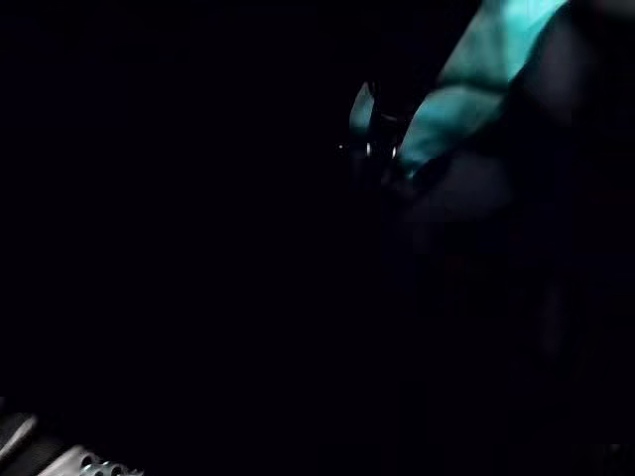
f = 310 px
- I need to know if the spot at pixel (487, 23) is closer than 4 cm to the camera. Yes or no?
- no
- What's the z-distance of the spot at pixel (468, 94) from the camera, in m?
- 0.072 m
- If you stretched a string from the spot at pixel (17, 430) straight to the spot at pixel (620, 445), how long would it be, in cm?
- 13.0 cm
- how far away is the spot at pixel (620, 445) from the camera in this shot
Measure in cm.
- 5.4 cm
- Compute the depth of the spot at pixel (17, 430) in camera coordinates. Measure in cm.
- 7.6 cm
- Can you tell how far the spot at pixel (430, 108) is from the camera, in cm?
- 7.6 cm
